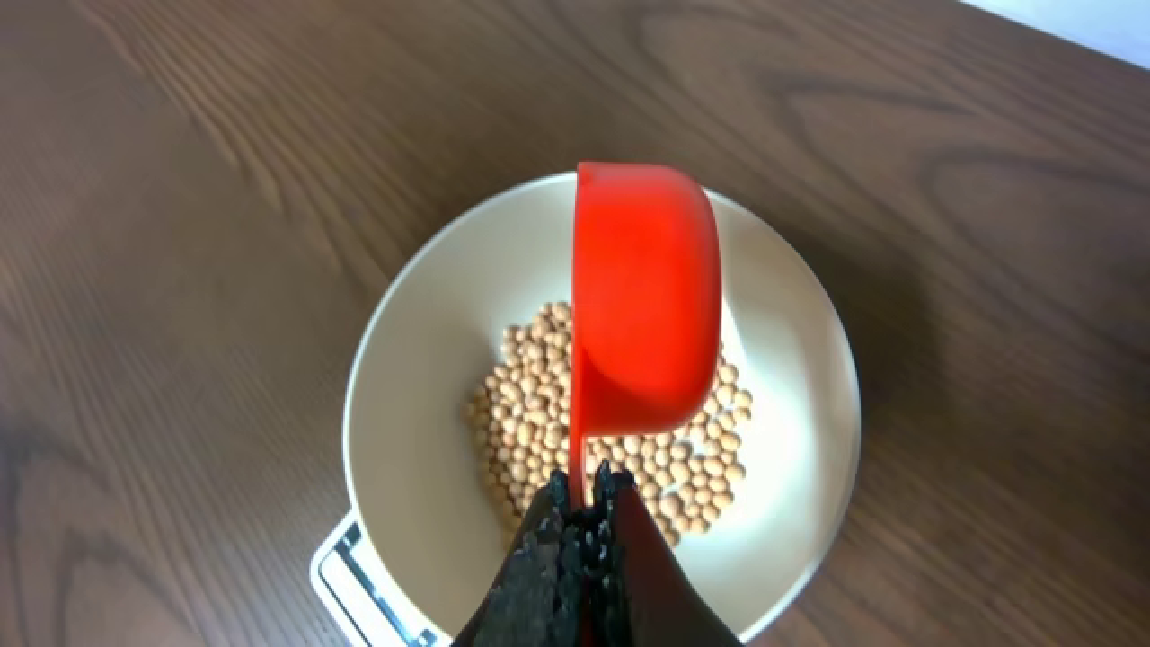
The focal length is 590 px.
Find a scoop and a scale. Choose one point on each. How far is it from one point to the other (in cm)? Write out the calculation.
Scoop: at (644, 270), depth ≈ 9.7 cm
Scale: at (372, 611), depth ≈ 26.2 cm
Offset across the image ≈ 17.3 cm
Depth offset = 26.2 - 9.7 = 16.5 cm
Total distance = √(offset across the image² + depth offset²) = √(17.3² + 16.5²) = 23.9 cm
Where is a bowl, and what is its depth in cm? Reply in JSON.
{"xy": [489, 270], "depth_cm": 24.2}
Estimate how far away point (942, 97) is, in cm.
30.9
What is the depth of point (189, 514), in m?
0.317
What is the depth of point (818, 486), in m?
0.175
